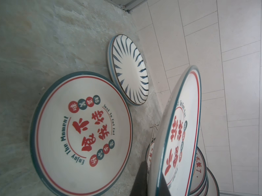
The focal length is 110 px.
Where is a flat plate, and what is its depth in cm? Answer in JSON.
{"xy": [80, 134], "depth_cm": 18.4}
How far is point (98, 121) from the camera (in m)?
0.219
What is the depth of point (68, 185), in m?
0.153
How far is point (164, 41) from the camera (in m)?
0.526
